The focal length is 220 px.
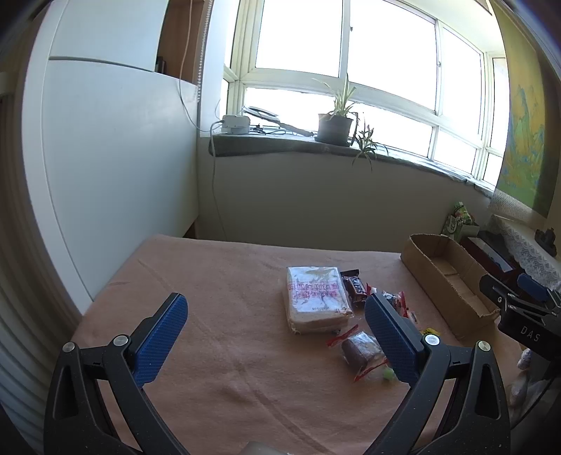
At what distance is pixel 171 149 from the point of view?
0.532 meters

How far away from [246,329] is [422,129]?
1898 millimetres

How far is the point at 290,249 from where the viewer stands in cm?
46.0

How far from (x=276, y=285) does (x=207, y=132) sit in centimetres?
65.6

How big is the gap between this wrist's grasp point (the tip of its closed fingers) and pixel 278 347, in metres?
0.169

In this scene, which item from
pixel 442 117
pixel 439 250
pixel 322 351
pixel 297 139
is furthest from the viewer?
pixel 442 117

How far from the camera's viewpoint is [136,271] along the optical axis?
34.3 centimetres

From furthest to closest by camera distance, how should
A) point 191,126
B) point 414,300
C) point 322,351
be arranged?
1. point 191,126
2. point 414,300
3. point 322,351

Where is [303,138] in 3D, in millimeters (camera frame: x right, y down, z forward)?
(107, -370, 789)

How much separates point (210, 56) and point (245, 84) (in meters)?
0.699

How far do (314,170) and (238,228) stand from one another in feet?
1.245

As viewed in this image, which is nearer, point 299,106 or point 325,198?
point 325,198

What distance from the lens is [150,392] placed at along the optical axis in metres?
0.164

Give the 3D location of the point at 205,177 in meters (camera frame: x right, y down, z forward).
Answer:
(-0.271, -0.211, 0.783)

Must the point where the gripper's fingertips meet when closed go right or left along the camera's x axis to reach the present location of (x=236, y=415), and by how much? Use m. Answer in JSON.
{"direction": "left", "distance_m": 0.041}

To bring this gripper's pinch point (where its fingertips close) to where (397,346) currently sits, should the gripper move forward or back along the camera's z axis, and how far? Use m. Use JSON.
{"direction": "back", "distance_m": 0.063}

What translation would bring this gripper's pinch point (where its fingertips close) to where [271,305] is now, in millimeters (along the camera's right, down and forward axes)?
(-6, 78, 190)

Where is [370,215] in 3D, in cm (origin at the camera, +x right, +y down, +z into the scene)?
(39.7, -7.1, 85.1)

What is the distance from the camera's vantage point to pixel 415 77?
1127 mm

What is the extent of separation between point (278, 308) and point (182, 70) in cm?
79.2

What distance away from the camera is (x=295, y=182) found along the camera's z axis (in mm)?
787

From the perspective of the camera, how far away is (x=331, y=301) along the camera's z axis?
271 millimetres

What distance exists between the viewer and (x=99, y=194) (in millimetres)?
278

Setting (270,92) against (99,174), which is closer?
(99,174)

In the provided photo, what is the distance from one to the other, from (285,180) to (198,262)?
49.9cm

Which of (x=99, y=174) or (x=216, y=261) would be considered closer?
(x=99, y=174)

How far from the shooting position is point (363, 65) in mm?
1138
